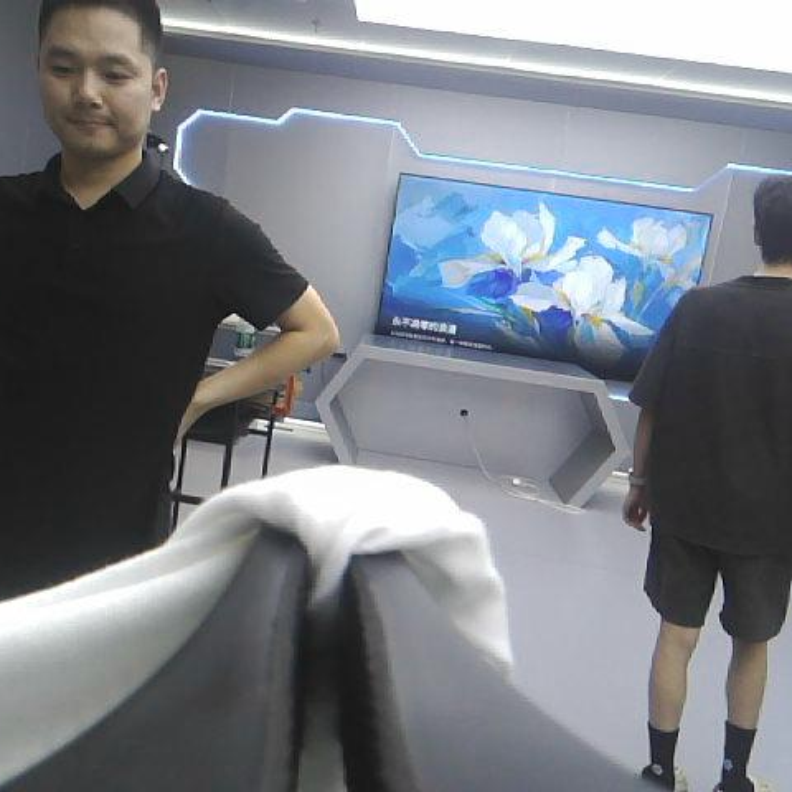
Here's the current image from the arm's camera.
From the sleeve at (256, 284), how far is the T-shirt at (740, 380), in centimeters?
142.4 cm

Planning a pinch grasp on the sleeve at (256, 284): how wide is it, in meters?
0.155 m

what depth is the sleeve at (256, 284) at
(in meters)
1.280 m

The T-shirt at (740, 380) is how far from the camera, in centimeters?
207.8 cm

